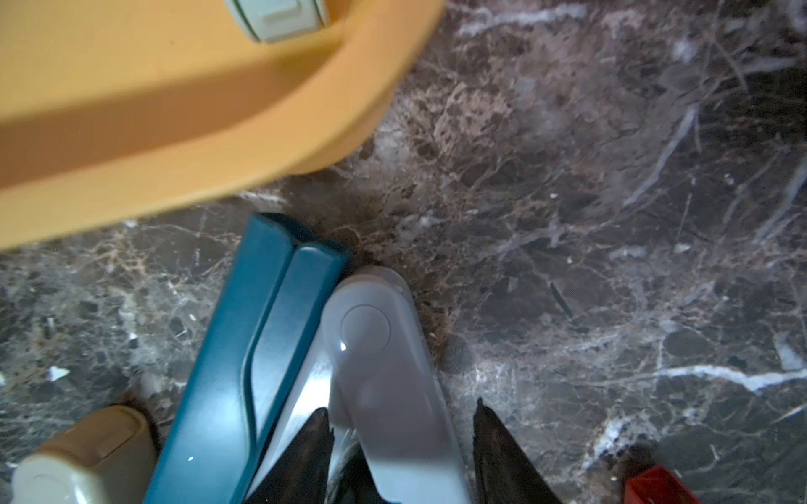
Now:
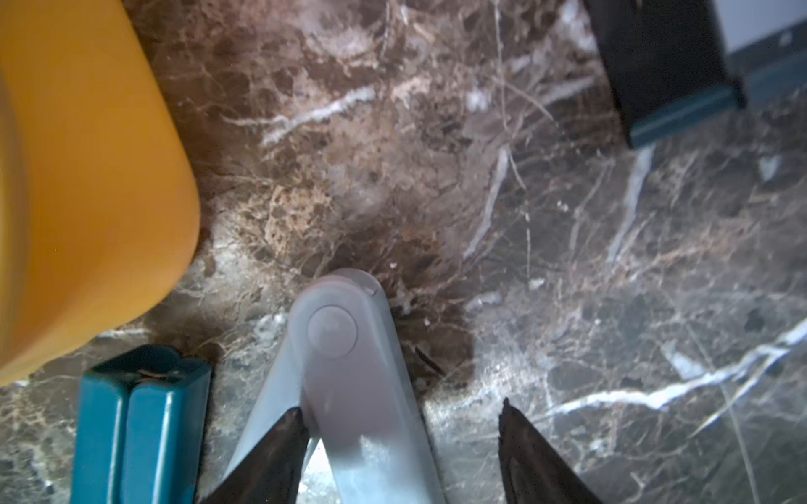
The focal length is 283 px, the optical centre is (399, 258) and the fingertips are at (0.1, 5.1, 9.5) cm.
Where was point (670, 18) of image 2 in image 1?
out of view
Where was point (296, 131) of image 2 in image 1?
[497, 30]
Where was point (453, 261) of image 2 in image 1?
[612, 206]
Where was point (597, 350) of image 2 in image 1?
[716, 325]
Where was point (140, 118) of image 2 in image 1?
out of view
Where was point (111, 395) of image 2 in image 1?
[280, 245]
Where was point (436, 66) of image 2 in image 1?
[655, 3]
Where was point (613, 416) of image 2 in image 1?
[711, 389]
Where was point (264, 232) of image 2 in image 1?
[434, 127]
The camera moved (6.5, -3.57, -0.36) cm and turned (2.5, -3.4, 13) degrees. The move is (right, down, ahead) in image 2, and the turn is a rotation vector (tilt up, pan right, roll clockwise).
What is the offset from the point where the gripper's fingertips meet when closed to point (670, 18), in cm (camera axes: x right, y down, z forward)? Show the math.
In image 1: out of view, so can't triangulate
Depth ≈ 7.9 cm
Right of the camera ≈ 7.6 cm
Down from the camera ≈ -6.3 cm
Offset = (right, down, depth) - fingertips = (7.6, -6.3, 7.9) - (0.1, 5.1, 9.5) = (7.5, -11.4, -1.6) cm
Between the fingers? no
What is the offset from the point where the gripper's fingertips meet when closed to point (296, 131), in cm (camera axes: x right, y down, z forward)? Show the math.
In image 1: (497, 30)
Lens distortion: small
Corrected for the turn = (497, 30) rotated by (-2.5, 3.4, -13) degrees = (460, 29)
Parallax in x = 460 - 296 = 164 px
Pixels from centre = 460 - 399 = 61 px
Depth = (focal length · move right - pixels from centre · move ahead) / parallax = (283 · 6.5 - 61 · (-0.36)) / 164 = (1839.5 - (-21.96)) / 164 = 1861.46 / 164 = 11.4 cm
Right of the camera ≈ -4.1 cm
Down from the camera ≈ -4.7 cm
Offset = (right, down, depth) - fingertips = (-4.1, -4.7, 11.4) - (0.1, 5.1, 9.5) = (-4.2, -9.8, 1.9) cm
Between the fingers? no
